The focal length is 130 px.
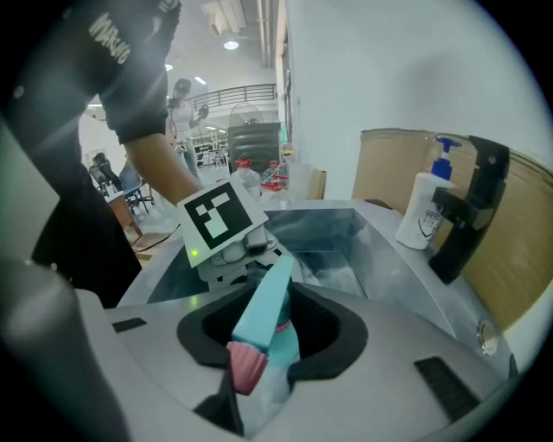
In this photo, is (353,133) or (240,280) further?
(353,133)

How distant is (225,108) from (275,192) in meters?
4.950

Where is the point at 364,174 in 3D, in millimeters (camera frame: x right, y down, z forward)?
(347, -165, 438)

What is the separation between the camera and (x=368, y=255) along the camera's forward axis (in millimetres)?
231

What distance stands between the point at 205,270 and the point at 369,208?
14.33 inches

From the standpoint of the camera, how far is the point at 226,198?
0.131 meters

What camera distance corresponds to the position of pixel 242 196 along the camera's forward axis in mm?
137

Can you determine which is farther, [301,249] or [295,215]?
[301,249]

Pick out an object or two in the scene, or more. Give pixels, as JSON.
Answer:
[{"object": "black tap", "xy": [466, 206]}, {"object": "white pump bottle", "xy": [422, 212]}]

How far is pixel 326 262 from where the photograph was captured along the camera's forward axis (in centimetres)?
32.1

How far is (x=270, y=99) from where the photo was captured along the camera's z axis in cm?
422.0

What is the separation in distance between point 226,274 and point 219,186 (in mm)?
104

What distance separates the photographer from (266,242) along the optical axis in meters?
0.142

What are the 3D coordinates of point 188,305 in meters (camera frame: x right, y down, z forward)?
(-0.050, 0.051, 0.060)

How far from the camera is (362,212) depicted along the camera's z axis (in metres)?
0.267

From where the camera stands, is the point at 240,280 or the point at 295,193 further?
the point at 295,193

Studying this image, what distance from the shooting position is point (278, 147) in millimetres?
1156

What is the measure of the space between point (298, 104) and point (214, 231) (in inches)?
78.62
